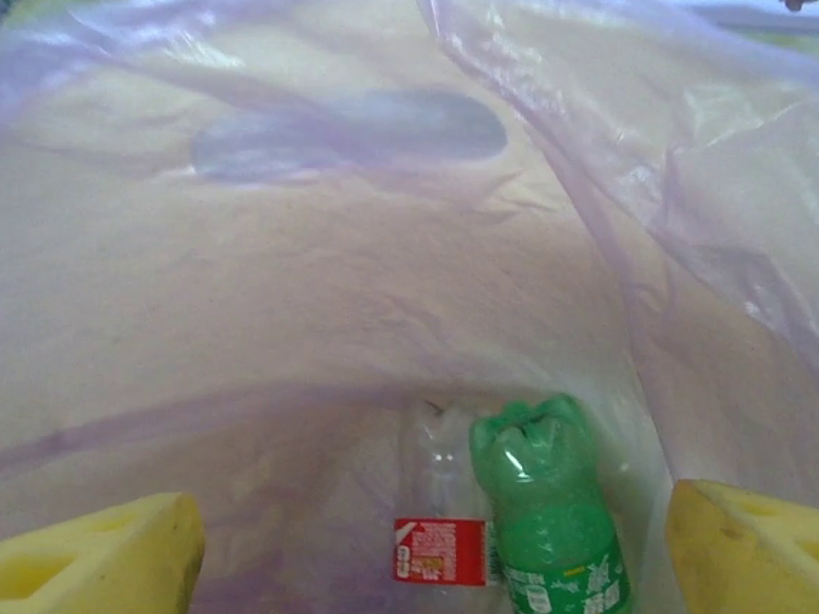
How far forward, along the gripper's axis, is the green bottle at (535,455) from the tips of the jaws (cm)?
14.7 centimeters

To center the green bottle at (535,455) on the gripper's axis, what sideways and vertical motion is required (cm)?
Right 5.4 centimeters / down 11.5 centimeters

